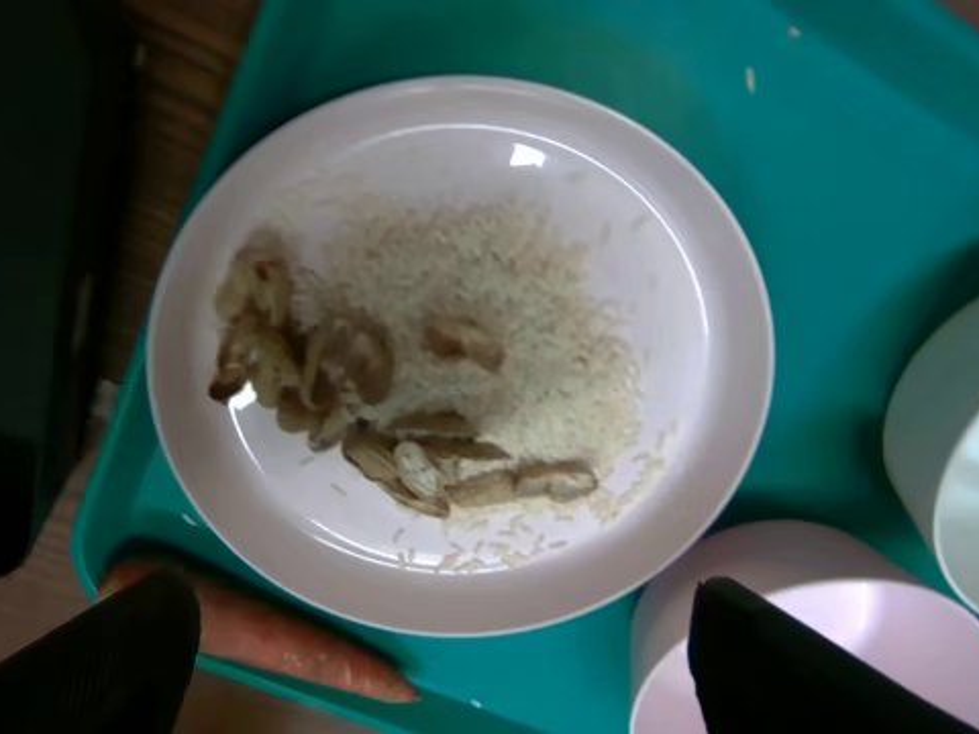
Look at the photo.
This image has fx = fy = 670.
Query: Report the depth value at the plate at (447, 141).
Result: 182 millimetres
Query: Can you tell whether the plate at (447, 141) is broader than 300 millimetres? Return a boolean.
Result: false
